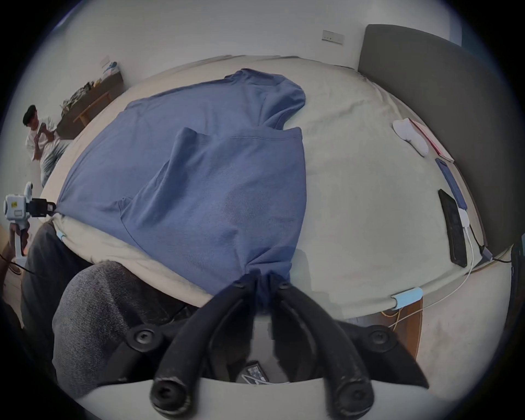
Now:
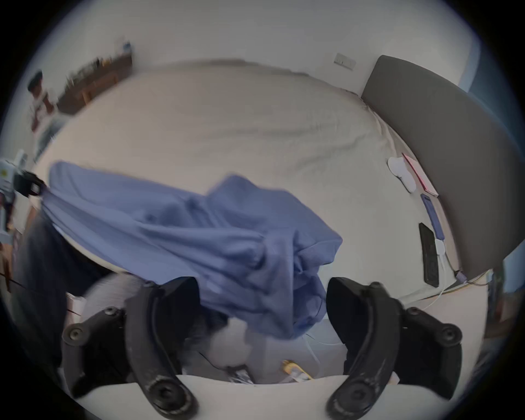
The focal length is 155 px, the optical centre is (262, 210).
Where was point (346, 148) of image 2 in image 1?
[340, 113]
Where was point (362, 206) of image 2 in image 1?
[365, 172]
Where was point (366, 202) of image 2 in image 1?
[371, 167]
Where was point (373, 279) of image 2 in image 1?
[392, 263]
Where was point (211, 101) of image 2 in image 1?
[192, 95]
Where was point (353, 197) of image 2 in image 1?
[353, 162]
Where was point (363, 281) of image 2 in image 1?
[375, 268]
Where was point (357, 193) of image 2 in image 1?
[358, 158]
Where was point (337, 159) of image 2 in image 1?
[329, 125]
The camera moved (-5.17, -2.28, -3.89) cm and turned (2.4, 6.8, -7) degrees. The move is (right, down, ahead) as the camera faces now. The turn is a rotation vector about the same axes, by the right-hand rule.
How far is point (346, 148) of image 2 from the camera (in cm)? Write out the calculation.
Same point in image 1: (340, 113)
Lens distortion: too large to triangulate
Estimated depth ≈ 34.3 cm
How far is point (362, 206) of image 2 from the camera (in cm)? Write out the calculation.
Same point in image 1: (365, 172)
Lens distortion: too large to triangulate
Estimated depth ≈ 25.3 cm
